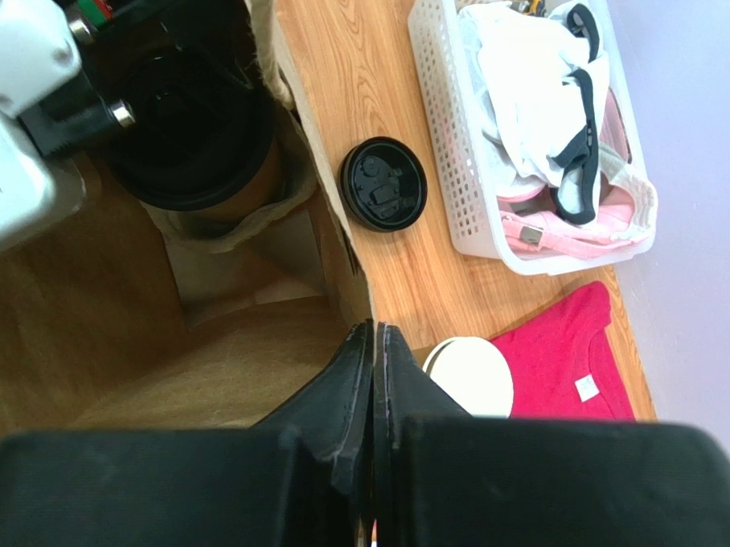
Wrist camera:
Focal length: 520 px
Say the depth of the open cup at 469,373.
42 cm
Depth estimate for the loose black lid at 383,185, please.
51 cm
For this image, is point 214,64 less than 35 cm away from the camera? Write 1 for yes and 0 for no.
1
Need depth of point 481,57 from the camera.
53 cm
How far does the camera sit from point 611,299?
70 cm
